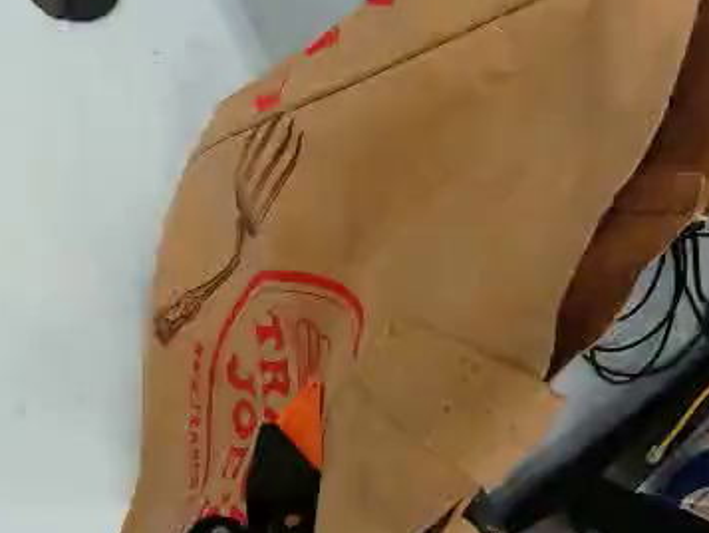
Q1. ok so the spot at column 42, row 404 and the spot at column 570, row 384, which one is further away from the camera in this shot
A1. The spot at column 570, row 384

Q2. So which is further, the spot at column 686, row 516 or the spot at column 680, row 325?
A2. The spot at column 680, row 325

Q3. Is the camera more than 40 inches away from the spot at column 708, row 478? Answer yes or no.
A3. No

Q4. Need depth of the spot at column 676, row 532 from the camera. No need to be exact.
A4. 18 inches

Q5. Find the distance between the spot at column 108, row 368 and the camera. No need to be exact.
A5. 15 inches

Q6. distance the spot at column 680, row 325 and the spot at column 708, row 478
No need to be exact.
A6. 8 inches

